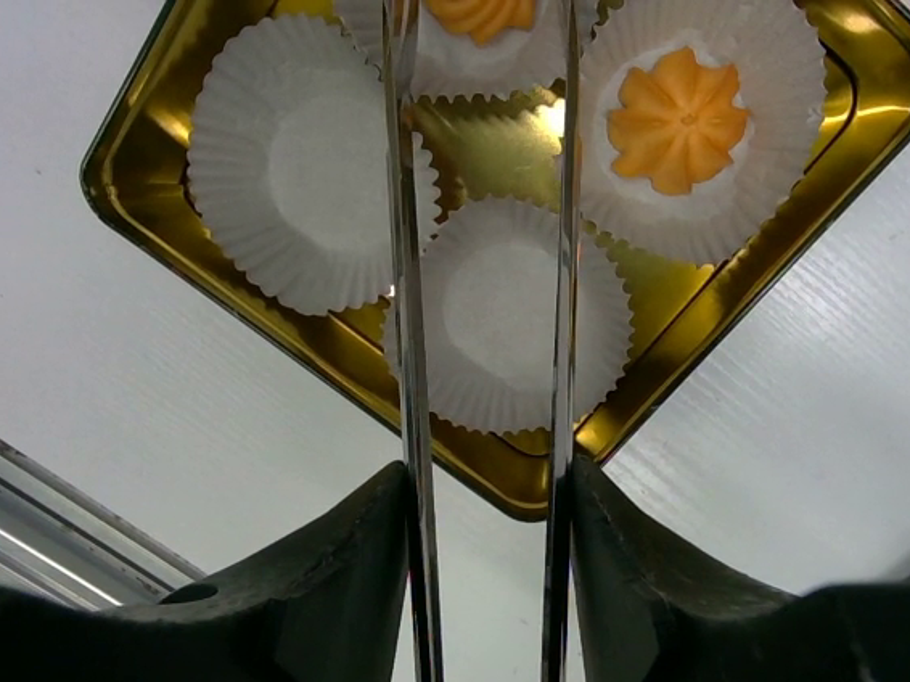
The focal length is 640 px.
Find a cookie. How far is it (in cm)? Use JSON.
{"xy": [677, 118], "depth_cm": 19.3}
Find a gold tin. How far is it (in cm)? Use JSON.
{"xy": [156, 176], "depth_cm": 19.1}
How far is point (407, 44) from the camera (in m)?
0.192
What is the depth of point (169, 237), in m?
0.190
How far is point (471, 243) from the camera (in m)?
0.206
